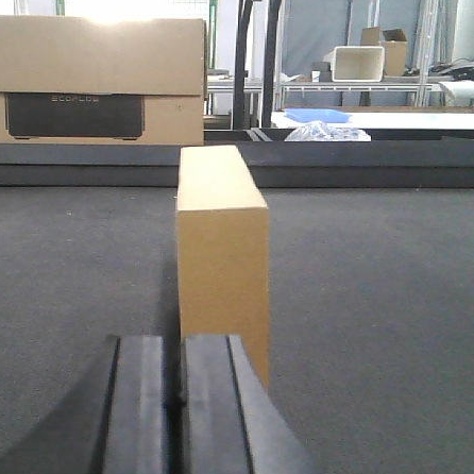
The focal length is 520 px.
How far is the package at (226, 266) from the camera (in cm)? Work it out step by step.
True size ≈ 5.3 cm
Endpoints: (178, 266), (268, 266)
Apparent size = 268 - 178 = 90 px
Distance = focal length · true size / apparent size = 520 · 5.3 / 90 = 30.6 cm
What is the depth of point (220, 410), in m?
0.089
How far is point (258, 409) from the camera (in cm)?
9.1
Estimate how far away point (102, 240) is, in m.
0.689
